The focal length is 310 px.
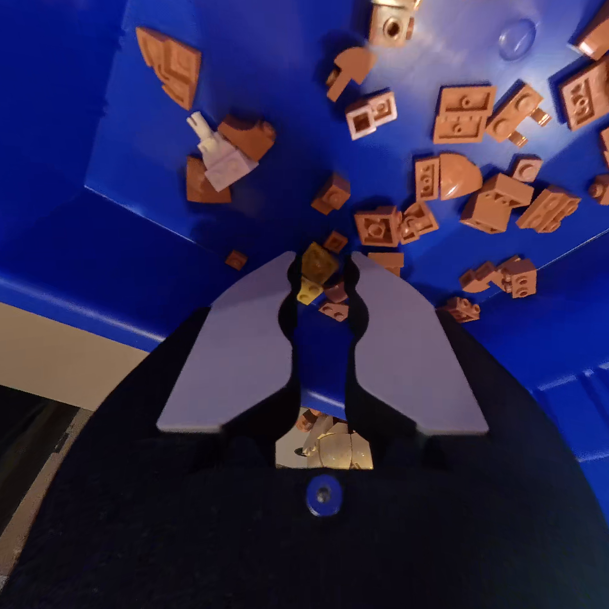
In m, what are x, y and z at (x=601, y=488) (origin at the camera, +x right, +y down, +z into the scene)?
(0.103, 0.062, 0.108)

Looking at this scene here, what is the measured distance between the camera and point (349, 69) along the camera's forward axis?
83mm

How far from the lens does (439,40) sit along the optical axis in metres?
0.08

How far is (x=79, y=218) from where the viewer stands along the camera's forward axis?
0.12 m

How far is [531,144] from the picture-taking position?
0.328 ft

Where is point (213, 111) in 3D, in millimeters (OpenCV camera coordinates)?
(-30, -66, 102)

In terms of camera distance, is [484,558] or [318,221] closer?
[484,558]

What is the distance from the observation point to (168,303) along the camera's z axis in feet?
0.42

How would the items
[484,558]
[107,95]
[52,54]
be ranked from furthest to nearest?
[107,95] → [52,54] → [484,558]

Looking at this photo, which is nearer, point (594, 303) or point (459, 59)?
point (459, 59)

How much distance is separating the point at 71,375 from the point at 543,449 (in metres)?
0.30

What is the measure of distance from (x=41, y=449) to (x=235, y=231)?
0.66 m

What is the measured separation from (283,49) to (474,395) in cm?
10.6

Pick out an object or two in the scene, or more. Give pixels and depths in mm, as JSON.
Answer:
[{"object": "yellow brick", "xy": [317, 263], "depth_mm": 145}, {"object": "blue bin", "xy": [50, 147], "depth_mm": 94}]

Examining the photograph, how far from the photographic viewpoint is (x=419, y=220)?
122 mm

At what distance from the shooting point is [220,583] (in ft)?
0.15

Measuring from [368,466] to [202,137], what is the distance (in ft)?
0.68

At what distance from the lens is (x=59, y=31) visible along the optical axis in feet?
0.23
